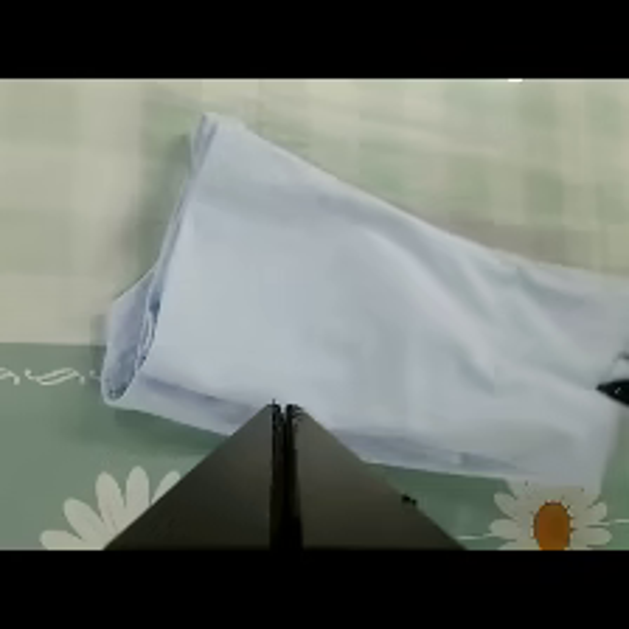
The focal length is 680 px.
How far away does pixel (512, 127) sit from the point where this was shot? No need to be exact. -> about 54 centimetres
Need to know the nearer one: pixel (124, 240) or pixel (481, 515). -> pixel (124, 240)
Do you think pixel (599, 459) or pixel (144, 394) is closer to the camera? -> pixel (144, 394)
